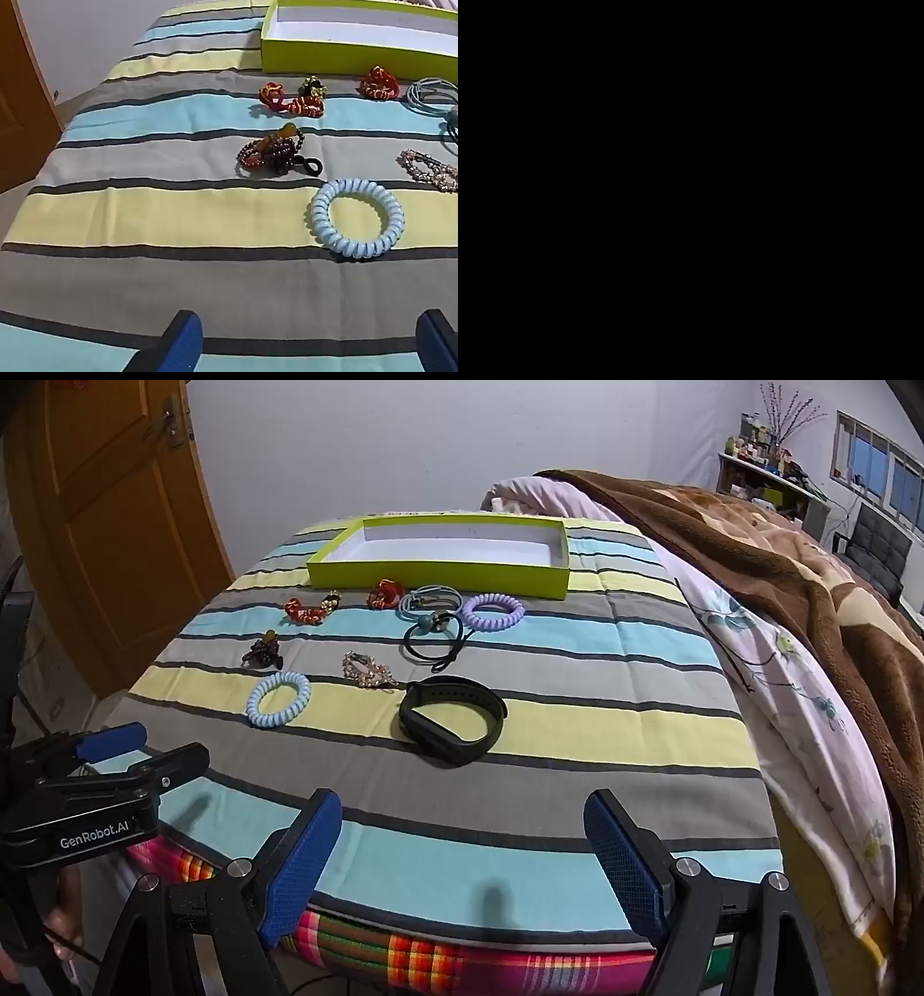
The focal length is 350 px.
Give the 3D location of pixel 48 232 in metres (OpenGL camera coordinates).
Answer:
(-0.122, -0.027, -0.213)

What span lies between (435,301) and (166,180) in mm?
173

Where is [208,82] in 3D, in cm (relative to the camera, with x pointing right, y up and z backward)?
(-2.1, 9.4, -30.9)

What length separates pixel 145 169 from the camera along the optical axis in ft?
0.779

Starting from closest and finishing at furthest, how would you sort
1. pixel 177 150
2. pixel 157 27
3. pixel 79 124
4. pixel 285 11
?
pixel 177 150 → pixel 79 124 → pixel 285 11 → pixel 157 27

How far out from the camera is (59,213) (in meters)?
0.223

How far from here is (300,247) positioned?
0.176 m

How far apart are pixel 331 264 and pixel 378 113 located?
0.470 feet

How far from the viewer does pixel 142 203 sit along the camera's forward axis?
0.215 metres

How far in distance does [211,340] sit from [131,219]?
0.092 m

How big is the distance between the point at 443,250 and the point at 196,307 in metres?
0.133

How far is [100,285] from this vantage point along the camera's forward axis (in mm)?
179

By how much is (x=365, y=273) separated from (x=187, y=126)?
0.557ft

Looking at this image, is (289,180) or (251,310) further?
(289,180)

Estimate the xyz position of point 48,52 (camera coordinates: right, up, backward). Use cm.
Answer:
(-71.4, 51.3, -116.0)

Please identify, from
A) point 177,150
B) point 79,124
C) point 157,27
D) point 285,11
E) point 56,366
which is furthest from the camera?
point 157,27

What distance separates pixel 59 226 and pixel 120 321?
88 mm

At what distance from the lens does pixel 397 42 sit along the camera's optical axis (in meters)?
0.338

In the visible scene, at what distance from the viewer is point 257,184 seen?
0.214 meters

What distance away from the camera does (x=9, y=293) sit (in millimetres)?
183

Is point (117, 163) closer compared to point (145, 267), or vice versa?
point (145, 267)

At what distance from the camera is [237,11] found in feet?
1.489

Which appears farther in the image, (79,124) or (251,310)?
(79,124)
